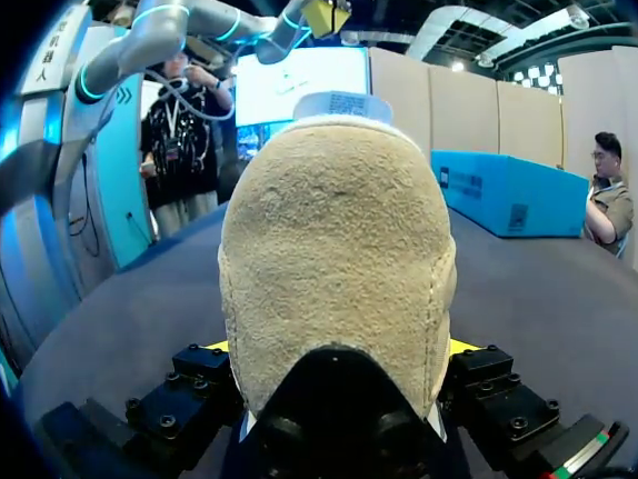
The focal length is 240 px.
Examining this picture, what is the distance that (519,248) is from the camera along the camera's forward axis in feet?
0.87

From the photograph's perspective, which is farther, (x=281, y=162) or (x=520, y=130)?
(x=520, y=130)

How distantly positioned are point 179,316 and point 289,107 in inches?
71.92

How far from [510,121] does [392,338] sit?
282.2 centimetres

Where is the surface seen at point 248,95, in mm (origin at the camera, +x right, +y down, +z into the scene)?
(-605, -1180, 1597)

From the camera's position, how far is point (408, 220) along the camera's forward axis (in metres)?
0.06

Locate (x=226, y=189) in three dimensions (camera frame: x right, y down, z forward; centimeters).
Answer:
(-96.3, -51.7, 225.0)

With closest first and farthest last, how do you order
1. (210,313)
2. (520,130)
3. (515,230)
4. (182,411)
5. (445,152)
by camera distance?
(182,411) → (210,313) → (515,230) → (445,152) → (520,130)

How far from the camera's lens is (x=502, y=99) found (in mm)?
1567

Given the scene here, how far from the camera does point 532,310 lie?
0.14m

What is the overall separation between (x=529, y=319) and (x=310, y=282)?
0.21m

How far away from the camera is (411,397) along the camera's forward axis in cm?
5.6

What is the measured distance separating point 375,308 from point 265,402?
0.05m

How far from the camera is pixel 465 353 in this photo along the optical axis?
0.07 m

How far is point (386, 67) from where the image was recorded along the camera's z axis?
61.19 inches

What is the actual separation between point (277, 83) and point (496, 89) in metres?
2.22

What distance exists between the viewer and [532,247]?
264 millimetres

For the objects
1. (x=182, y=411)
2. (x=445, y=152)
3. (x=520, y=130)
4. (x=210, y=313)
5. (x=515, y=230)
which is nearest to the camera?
(x=182, y=411)

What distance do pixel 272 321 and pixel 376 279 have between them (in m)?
0.03

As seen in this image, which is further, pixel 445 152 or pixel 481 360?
pixel 445 152

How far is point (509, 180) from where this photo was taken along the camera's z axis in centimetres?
27.5

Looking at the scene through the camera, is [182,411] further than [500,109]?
No

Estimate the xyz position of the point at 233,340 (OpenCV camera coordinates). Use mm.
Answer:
(-29, 33, 68)
